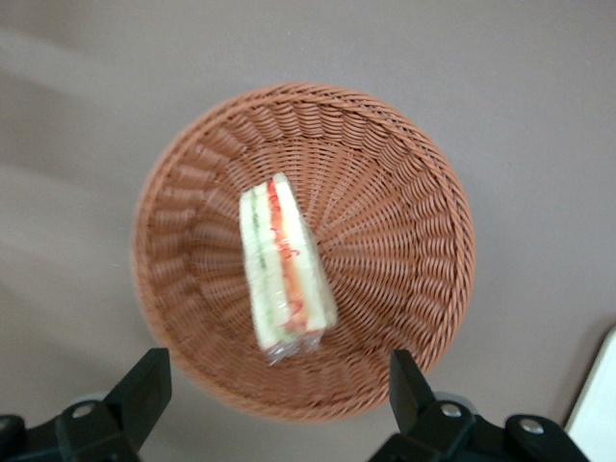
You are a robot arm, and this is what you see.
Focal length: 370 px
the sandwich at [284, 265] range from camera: 11 inches
